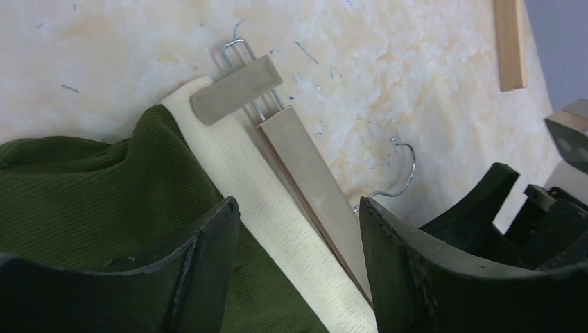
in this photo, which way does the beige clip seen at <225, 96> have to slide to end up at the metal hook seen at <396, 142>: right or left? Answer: right
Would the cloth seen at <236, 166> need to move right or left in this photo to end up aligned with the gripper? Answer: right
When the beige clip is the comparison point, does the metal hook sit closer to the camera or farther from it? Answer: farther
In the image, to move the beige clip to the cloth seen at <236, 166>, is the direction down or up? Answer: down
